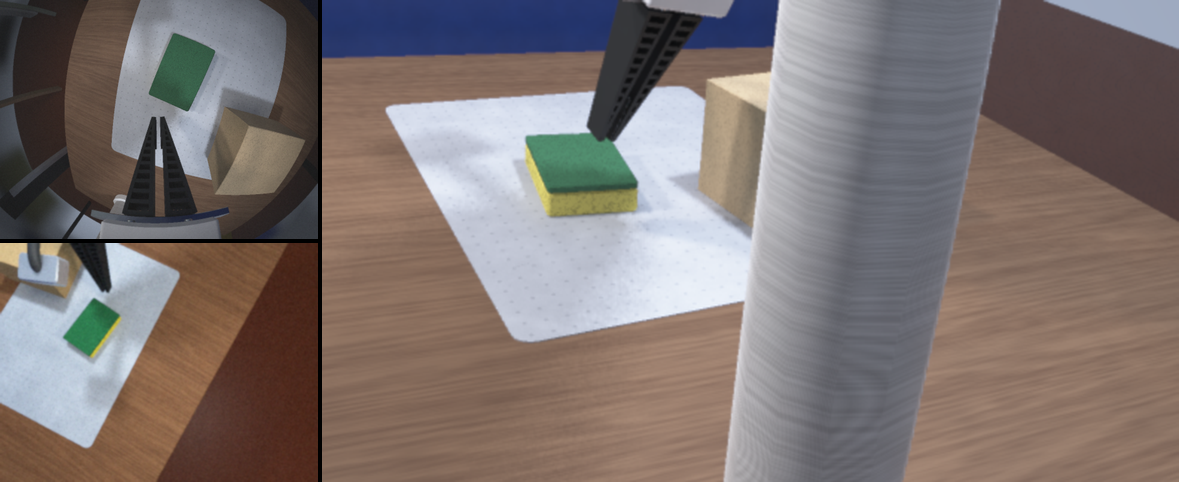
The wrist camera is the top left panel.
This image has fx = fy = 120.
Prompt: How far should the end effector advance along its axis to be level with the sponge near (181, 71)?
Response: ~6.0 cm.

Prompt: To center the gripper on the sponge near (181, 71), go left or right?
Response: Right.

